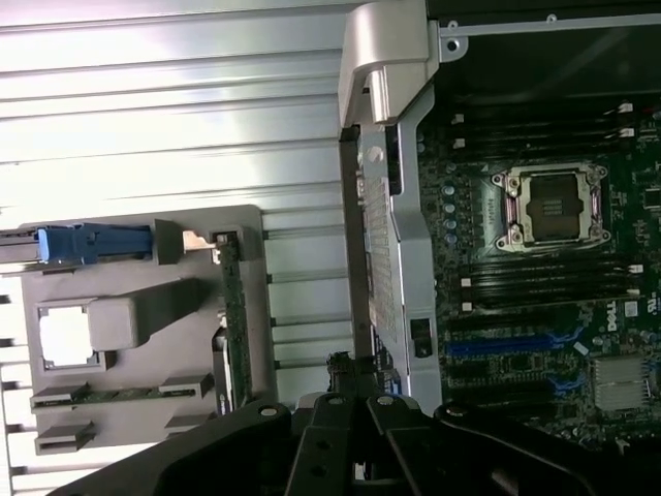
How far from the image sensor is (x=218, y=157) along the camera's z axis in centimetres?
36.5

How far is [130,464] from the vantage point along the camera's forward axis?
8.0 cm

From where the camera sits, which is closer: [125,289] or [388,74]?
[388,74]

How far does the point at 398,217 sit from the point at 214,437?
15.1cm

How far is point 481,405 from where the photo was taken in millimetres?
358

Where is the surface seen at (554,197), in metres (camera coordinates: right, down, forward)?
(0.195, -0.048, 0.350)

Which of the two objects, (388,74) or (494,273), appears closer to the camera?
(388,74)

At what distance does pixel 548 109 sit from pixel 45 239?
0.38 metres

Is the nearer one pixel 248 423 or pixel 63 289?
pixel 248 423

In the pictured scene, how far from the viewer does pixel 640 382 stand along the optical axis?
1.165ft

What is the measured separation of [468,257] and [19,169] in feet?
1.35

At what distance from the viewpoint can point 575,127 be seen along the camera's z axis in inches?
13.72

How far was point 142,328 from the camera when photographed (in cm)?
23.2

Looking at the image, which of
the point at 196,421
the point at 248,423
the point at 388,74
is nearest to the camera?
the point at 248,423

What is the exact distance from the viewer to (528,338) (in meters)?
0.35

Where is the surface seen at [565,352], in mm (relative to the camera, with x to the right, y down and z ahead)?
(209, 88, 357)

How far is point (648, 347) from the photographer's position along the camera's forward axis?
35.9 cm

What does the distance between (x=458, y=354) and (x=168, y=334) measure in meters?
0.26

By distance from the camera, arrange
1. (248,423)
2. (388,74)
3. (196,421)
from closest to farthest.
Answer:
(248,423) < (388,74) < (196,421)

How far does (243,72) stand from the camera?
14.26 inches

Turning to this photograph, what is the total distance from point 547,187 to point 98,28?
42.3cm

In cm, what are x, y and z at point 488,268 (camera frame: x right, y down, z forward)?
(13.8, 1.3, 35.2)

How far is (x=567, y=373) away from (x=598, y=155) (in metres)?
0.19
